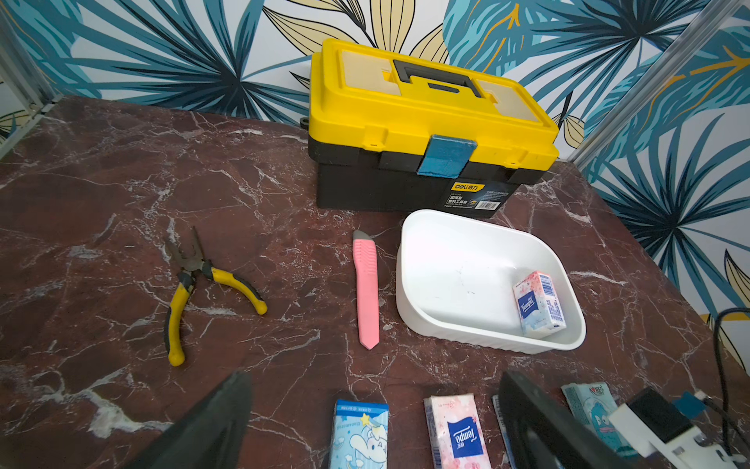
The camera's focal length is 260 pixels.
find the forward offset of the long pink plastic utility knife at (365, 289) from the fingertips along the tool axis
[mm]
217
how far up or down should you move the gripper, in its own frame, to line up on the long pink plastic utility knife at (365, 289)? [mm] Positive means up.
-130
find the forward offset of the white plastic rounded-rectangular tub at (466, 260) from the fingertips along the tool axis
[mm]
300
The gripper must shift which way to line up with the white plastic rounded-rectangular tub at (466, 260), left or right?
right
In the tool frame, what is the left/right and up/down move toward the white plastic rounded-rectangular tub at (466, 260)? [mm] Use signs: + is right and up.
(150, -141)
